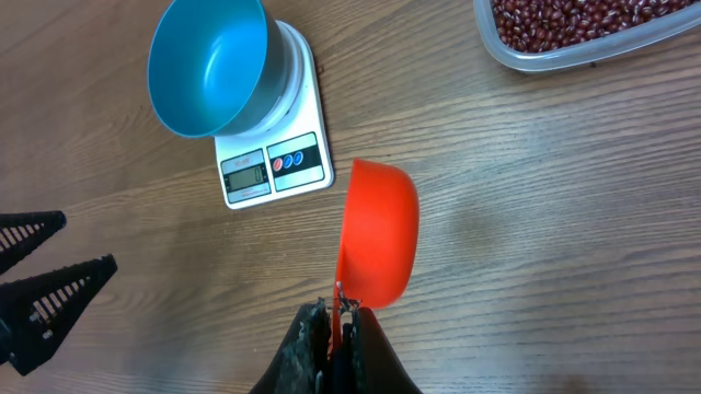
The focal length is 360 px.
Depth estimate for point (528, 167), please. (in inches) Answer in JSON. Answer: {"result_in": 12.6}
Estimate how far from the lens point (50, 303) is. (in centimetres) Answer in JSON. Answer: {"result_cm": 25.8}
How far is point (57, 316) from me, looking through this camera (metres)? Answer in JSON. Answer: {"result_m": 0.257}
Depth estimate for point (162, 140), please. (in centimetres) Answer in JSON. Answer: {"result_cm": 53.1}
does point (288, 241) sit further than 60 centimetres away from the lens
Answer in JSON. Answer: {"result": false}
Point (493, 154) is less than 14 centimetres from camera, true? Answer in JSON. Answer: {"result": false}
